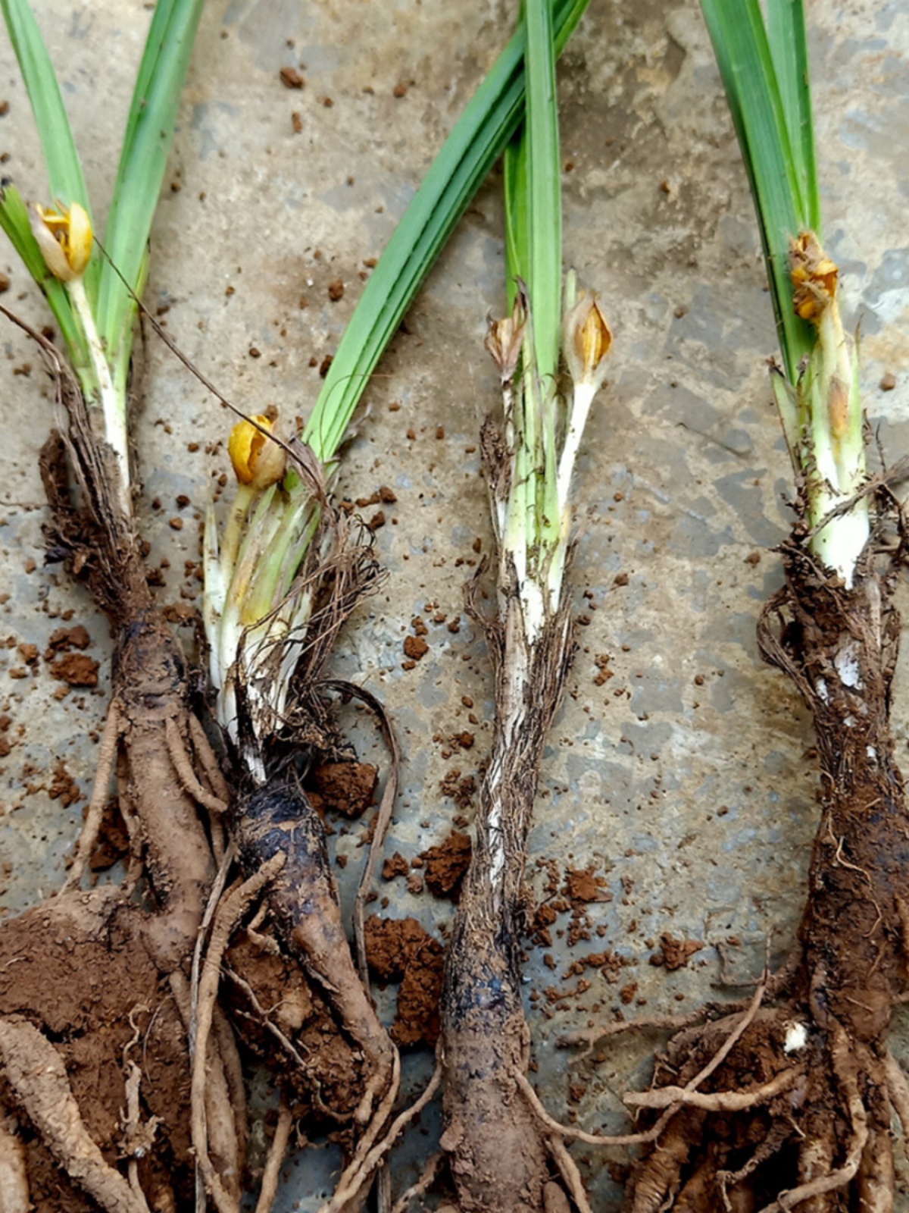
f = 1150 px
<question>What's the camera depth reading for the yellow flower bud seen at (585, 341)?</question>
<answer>209 millimeters</answer>
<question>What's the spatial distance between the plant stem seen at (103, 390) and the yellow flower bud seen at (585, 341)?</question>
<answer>88 millimeters</answer>
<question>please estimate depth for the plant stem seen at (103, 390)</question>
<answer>209 millimeters</answer>
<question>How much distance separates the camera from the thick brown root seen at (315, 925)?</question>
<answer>196 millimeters</answer>
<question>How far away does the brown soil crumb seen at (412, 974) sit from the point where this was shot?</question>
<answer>203 millimeters</answer>
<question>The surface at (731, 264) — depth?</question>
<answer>228 millimeters</answer>
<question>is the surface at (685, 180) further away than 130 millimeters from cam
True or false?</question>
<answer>true</answer>
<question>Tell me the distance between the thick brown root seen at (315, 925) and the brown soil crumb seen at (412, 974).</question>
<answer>21 millimeters</answer>
